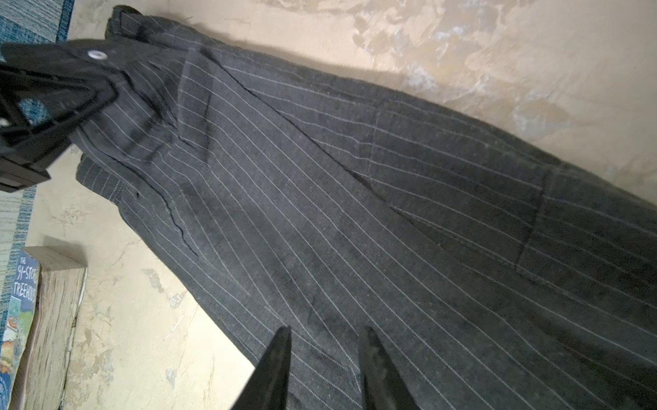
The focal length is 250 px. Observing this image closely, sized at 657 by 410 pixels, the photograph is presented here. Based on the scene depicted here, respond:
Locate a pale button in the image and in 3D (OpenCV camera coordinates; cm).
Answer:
[96, 55], at (-19.6, -11.9, 20.5)

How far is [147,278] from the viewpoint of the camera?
0.273 m

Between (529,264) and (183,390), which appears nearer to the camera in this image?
(529,264)

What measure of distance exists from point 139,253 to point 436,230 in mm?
315

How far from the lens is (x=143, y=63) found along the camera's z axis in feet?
0.726

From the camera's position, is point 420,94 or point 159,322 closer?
point 420,94

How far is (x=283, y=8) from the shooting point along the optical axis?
0.765ft

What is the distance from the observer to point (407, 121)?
0.160 m

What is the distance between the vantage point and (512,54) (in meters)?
0.160

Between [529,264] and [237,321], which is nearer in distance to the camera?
[529,264]

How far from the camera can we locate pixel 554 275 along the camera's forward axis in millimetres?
133

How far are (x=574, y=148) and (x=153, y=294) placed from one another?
1.239 feet

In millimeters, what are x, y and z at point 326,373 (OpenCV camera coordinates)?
(-2, 109, 169)

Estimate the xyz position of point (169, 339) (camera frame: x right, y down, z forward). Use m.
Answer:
(-0.165, 0.131, 0.252)

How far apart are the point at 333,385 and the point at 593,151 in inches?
8.18

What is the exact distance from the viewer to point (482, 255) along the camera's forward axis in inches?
5.85

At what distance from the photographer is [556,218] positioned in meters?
0.131

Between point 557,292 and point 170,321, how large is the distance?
12.59 inches
